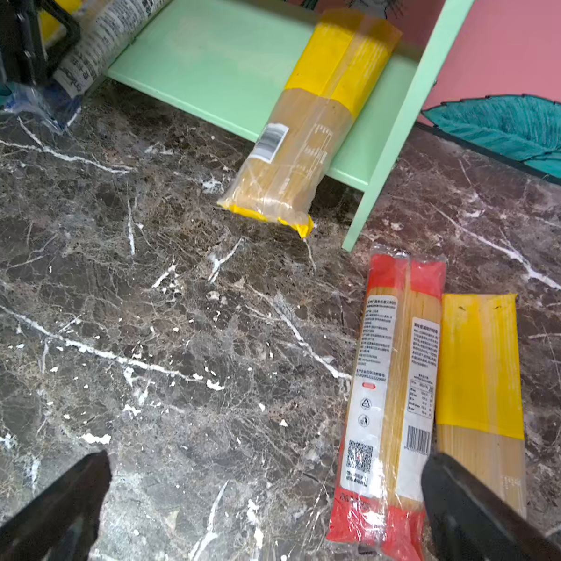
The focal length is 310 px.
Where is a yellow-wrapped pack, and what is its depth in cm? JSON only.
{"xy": [353, 41], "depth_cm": 31.9}
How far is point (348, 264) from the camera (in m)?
0.406
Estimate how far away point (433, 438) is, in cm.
32.7
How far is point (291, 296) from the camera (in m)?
0.392
